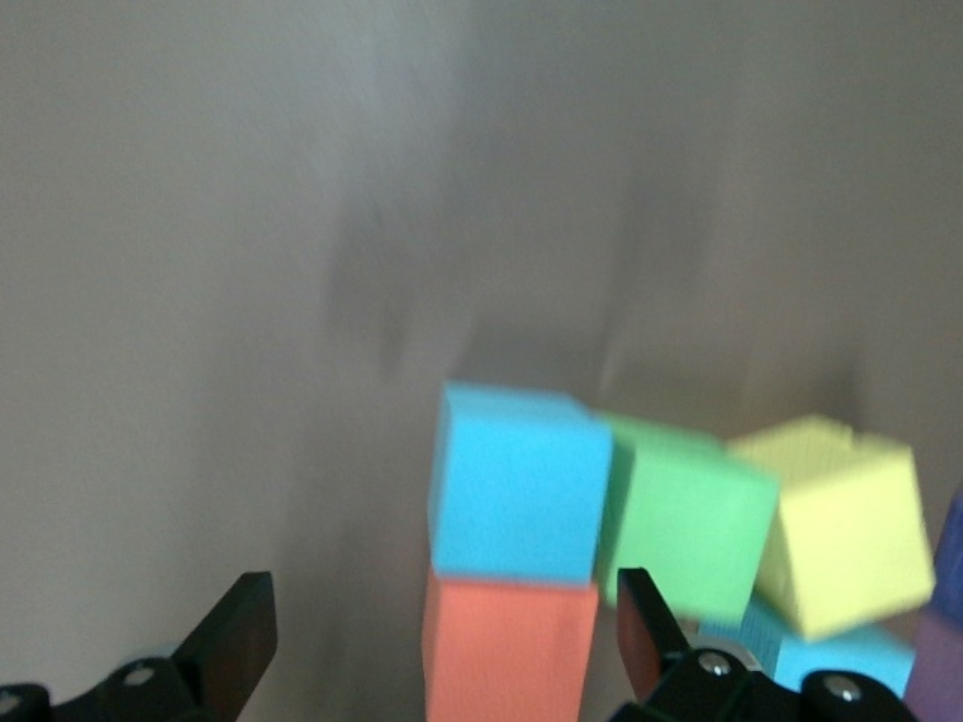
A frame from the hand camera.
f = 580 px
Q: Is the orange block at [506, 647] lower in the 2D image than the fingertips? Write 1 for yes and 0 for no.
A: 1
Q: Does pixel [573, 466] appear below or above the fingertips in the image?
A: above
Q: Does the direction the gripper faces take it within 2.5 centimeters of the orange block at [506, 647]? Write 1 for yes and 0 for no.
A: 0
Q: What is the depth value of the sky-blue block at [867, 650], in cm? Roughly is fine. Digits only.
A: 24
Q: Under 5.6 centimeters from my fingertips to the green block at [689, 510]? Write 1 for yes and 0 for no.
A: 0
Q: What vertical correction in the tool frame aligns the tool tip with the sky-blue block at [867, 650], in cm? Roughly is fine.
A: 7 down
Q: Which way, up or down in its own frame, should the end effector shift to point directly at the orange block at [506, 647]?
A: down
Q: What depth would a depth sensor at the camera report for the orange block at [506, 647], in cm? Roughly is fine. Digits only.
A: 21
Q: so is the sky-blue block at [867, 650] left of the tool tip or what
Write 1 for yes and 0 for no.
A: 0
